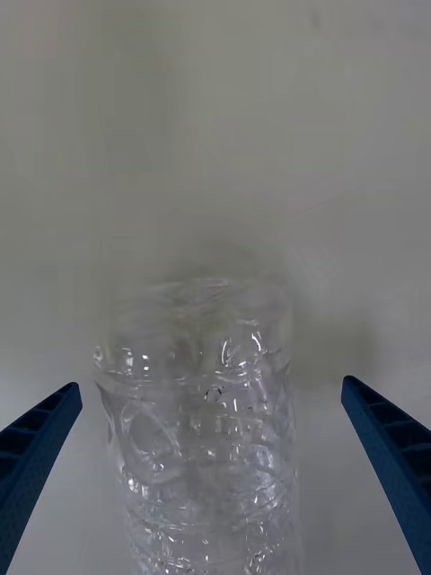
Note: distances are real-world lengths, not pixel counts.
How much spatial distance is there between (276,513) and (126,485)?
6.8 centimetres

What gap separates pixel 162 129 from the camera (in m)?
0.133

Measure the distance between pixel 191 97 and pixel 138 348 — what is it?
0.100 m

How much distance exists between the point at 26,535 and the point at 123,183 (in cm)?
16.8

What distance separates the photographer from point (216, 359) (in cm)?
14.3

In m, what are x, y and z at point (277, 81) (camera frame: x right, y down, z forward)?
(0.024, -0.077, 0.129)

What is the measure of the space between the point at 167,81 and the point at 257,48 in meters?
0.035

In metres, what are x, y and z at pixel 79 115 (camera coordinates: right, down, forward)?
(-0.051, -0.066, 0.133)

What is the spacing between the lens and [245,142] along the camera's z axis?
133 mm

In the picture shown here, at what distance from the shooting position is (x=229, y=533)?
151 mm

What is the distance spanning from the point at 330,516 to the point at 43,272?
16.5cm

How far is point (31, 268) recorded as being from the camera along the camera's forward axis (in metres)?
0.144

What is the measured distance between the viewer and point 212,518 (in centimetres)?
15.0

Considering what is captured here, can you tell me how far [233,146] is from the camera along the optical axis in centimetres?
13.3

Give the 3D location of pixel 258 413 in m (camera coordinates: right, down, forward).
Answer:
(0.018, 0.052, 0.147)

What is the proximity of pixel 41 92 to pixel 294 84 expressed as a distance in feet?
0.312

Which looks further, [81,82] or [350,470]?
[350,470]

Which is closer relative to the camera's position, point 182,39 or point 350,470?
point 182,39

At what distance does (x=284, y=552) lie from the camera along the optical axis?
0.159 m

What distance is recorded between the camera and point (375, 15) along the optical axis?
125 millimetres
